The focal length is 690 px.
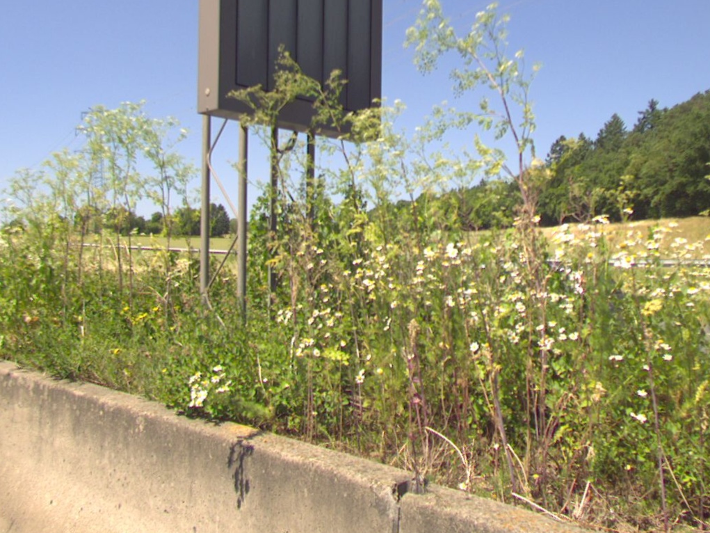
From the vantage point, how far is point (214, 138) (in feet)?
13.1

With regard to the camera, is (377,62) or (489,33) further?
(377,62)

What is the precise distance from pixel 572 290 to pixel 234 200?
77.3 inches

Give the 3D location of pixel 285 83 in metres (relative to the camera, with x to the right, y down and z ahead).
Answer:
(-0.31, -0.81, 3.12)

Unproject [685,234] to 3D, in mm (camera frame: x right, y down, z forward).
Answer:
(958, -92, 1996)

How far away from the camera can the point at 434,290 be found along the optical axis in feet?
10.0

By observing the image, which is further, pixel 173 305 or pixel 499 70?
pixel 173 305

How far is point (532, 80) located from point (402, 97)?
57cm

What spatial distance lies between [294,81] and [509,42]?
1200 mm

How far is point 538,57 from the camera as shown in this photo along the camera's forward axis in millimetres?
2604

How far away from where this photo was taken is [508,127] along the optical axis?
2874 mm

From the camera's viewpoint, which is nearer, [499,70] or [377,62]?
[499,70]

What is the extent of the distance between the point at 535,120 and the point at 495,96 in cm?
27

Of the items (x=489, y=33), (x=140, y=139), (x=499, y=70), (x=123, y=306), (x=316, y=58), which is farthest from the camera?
(x=140, y=139)

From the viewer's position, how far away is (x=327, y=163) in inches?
131

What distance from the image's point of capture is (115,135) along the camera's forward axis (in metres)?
4.71

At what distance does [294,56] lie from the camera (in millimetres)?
3506

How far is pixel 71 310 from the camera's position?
4.44 metres

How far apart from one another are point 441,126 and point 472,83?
0.80 feet

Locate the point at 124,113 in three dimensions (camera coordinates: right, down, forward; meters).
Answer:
(-1.59, -1.02, 4.76)

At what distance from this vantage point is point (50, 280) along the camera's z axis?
14.0ft

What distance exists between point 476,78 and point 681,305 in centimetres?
142

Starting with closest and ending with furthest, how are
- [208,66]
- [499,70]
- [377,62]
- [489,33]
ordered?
[489,33] → [499,70] → [208,66] → [377,62]
